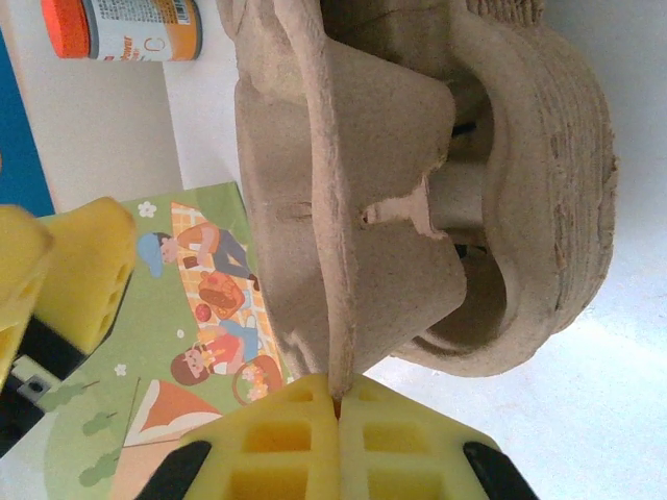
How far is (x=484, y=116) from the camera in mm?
138

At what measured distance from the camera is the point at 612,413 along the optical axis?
0.17 meters

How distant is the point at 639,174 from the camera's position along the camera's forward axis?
142 millimetres

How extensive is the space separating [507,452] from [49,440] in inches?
11.09

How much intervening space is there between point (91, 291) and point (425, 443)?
147 millimetres

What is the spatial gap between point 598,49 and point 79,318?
8.61 inches

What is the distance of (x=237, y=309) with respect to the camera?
355mm

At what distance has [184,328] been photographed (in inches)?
12.88

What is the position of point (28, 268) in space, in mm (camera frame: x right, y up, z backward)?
(-71, -4, -95)

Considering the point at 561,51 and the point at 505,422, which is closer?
the point at 561,51

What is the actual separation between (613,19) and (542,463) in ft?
0.64

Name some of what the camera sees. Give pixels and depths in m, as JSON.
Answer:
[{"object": "picnic-print card", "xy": [198, 344], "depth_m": 0.331}, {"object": "pulp cup carrier", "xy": [406, 188], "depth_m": 0.102}, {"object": "orange-capped jar", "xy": [125, 29], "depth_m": 0.314}]

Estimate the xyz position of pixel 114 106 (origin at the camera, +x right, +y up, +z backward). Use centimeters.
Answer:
(-24.7, 16.3, -46.2)

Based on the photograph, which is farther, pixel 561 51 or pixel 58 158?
pixel 58 158

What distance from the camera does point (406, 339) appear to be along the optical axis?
0.11m

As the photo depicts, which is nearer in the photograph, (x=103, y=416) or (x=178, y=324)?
(x=103, y=416)

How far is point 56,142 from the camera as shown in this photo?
44.1cm

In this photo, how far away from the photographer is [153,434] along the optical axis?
0.30m
